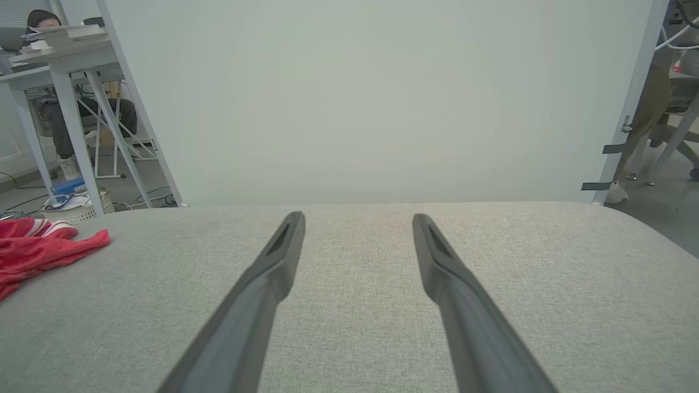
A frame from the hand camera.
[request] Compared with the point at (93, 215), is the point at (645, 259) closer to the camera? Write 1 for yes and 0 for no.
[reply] 1
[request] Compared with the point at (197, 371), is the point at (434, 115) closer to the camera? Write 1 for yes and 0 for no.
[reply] 0
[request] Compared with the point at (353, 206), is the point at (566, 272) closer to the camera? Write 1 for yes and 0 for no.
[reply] 1
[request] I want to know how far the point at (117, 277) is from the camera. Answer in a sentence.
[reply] The depth is 34.9 cm.
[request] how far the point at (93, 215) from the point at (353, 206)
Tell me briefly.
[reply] Just about 151.1 cm.
